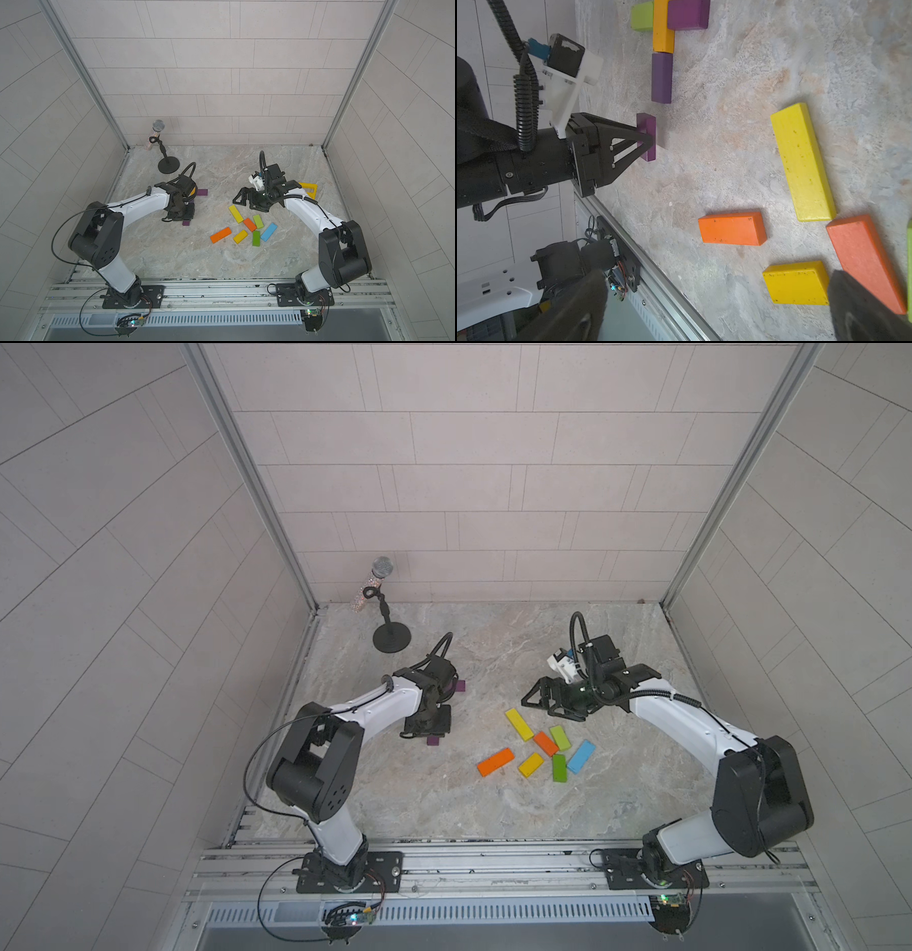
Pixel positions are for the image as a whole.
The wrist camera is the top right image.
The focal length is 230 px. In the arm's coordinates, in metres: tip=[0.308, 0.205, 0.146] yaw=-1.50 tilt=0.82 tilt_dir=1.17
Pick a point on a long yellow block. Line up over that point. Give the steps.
Long yellow block: pixel (665, 8)
Where the gripper would land: (823, 204)
Error right in the image ≈ -0.201 m
Error up in the image ≈ 0.193 m
Image right, in the arm's axes = (cos(yaw), sin(yaw)) = (cos(-1.50), sin(-1.50)) = (0.071, -0.997)
Image up, in the arm's axes = (-sin(yaw), cos(yaw)) = (0.997, 0.071)
Move = error right × image right + error up × image up = -0.201 × (0.071, -0.997) + 0.193 × (0.997, 0.071) = (0.178, 0.214) m
New position = tip + move = (0.308, 0.205) + (0.178, 0.214) = (0.486, 0.419) m
Length of the move = √(0.178² + 0.214²) = 0.278 m
Already lined up (within 0.02 m)? 0.278 ≥ 0.02, so no
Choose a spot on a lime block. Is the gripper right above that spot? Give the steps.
Lime block: pixel (642, 16)
Where the gripper would land: (823, 204)
Error right in the image ≈ -0.256 m
Error up in the image ≈ 0.198 m
Image right, in the arm's axes = (cos(yaw), sin(yaw)) = (cos(-1.50), sin(-1.50)) = (0.071, -0.997)
Image up, in the arm's axes = (-sin(yaw), cos(yaw)) = (0.997, 0.071)
Move = error right × image right + error up × image up = -0.256 × (0.071, -0.997) + 0.198 × (0.997, 0.071) = (0.179, 0.269) m
New position = tip + move = (0.308, 0.205) + (0.179, 0.269) = (0.487, 0.474) m
Length of the move = √(0.179² + 0.269²) = 0.323 m
Lined up (within 0.02 m)? 0.323 ≥ 0.02, so no
